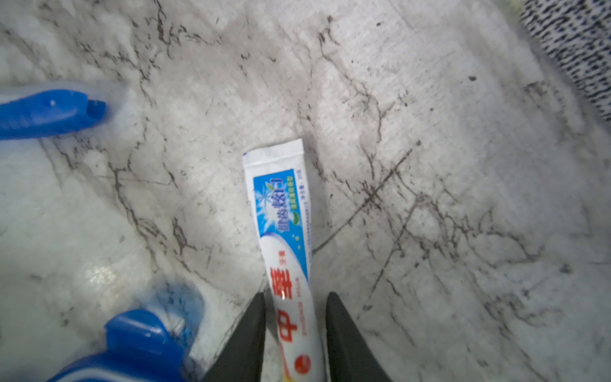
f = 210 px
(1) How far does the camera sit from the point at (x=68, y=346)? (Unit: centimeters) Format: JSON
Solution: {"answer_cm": 9.6}
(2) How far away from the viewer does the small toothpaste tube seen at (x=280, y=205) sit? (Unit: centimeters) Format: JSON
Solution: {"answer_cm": 8.9}
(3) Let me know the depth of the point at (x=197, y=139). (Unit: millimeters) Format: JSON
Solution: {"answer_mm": 103}
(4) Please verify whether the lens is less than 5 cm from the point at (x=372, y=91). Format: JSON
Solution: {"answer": false}
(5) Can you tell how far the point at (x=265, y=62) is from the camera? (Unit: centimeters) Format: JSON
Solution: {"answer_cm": 10.6}
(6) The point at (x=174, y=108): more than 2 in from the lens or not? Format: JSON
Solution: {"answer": true}
